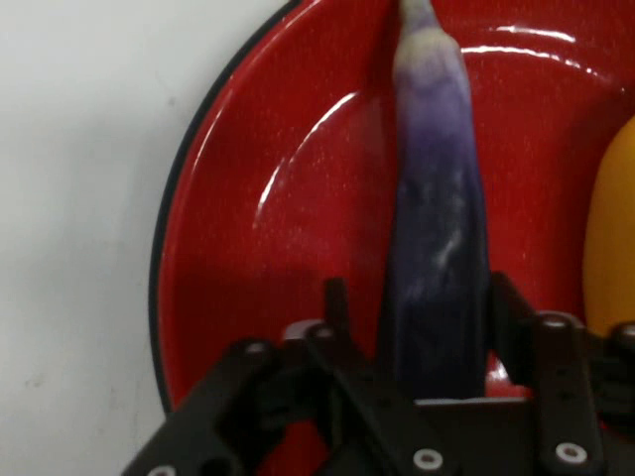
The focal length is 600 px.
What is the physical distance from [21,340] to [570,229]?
0.20m

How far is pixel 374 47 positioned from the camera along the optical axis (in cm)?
20.2

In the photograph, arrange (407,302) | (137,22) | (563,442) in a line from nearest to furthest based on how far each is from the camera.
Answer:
1. (563,442)
2. (407,302)
3. (137,22)

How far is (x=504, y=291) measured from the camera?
0.573 ft

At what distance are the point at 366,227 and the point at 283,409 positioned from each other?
0.271 feet

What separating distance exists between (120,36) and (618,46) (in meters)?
0.17

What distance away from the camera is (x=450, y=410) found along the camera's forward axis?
117mm

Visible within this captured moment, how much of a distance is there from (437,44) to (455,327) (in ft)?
0.29

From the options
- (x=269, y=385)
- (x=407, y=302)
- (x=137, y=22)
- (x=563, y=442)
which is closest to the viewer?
(x=563, y=442)

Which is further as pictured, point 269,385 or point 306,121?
point 306,121

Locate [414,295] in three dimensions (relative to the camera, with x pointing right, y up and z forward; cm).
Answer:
(2.9, -1.8, 18.4)

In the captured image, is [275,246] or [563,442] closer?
[563,442]

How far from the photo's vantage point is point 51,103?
212mm

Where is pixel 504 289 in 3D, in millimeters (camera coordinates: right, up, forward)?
(54, -15, 175)

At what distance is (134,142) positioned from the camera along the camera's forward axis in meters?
0.21

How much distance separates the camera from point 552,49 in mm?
217

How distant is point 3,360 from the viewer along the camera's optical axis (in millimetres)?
208

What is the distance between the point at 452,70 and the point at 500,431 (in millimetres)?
115

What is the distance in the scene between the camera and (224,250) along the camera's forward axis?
7.78 inches

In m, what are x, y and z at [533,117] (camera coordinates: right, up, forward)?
(0.077, 0.043, 0.217)

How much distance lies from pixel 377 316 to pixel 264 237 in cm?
4.8

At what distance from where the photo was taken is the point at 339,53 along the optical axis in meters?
0.20

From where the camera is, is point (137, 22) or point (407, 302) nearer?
point (407, 302)
